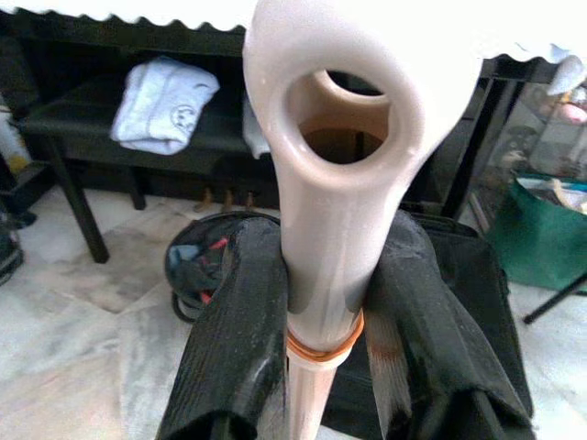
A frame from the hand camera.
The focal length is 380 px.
Query: Give me the depth of pixel 497,98. Use a full sentence.
Result: Along the camera's viewing axis, pixel 497,98 is 31 in out.
Query: depth of pixel 559,289
Use a full sentence.
Result: The range from the camera to pixel 559,289 is 41 in.
Query: Estimate the real-world distance between the brush handle near 332,220 and pixel 74,174. Use a full sentence.
Result: The real-world distance between the brush handle near 332,220 and pixel 74,174 is approximately 39 in.
Query: How far is pixel 32,121 from me, looking through this camera? Use a full sentence.
Result: The camera is separated from pixel 32,121 by 31 in.
